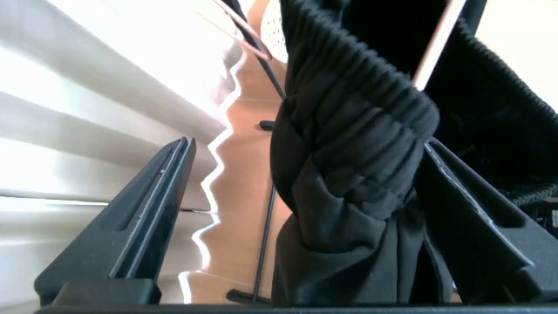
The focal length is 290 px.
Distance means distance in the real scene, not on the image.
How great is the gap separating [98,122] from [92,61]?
0.499ft

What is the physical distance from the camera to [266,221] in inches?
49.59

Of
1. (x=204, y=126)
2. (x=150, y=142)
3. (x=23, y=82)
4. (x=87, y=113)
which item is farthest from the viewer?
(x=204, y=126)

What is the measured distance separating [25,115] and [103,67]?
0.702ft

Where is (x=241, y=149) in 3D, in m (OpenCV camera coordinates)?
(-0.179, -0.044, 1.389)

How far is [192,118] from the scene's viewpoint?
3.564ft

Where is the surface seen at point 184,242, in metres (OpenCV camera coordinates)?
(-0.390, 0.353, 1.185)

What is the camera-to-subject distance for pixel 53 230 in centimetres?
67.2

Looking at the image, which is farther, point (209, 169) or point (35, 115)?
point (209, 169)

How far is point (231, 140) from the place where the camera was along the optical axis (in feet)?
4.574

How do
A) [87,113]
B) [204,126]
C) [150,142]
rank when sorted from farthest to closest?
[204,126] > [150,142] > [87,113]

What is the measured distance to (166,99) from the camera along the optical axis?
94.6 cm

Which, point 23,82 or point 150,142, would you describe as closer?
point 23,82

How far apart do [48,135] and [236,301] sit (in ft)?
3.044

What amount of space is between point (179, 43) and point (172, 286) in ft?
3.076

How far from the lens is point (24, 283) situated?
24.85 inches

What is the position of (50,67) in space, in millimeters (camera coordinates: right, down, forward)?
(-494, -198, 608)

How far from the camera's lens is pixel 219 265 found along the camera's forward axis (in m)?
1.273

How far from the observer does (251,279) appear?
121.6 cm

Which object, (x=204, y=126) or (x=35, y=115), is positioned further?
(x=204, y=126)

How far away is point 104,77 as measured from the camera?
726mm

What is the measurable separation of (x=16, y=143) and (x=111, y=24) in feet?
1.200

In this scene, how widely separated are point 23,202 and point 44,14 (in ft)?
1.316
